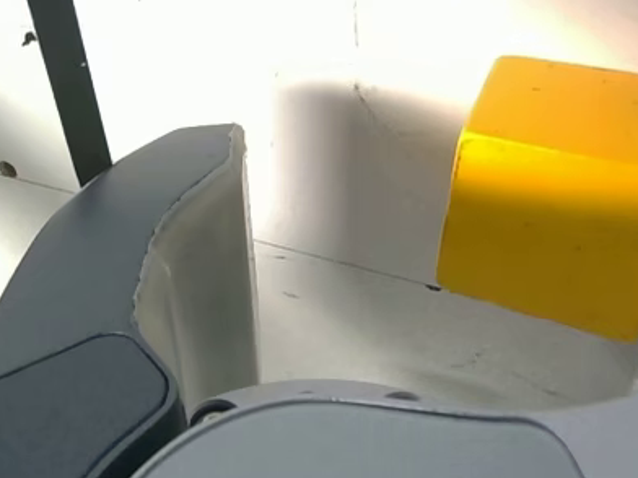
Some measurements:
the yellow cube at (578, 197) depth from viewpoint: 121 millimetres
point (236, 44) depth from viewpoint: 174 millimetres
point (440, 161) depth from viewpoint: 173 millimetres
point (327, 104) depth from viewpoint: 175 millimetres
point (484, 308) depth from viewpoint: 198 millimetres
